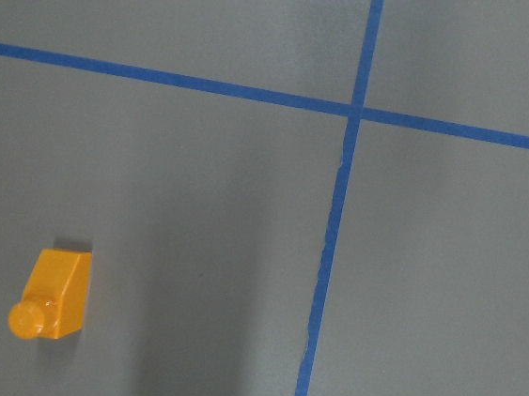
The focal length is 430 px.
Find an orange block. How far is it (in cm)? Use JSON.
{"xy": [49, 312], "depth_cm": 31.6}
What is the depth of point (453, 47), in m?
0.354
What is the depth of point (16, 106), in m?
0.362
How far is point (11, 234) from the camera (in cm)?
36.0
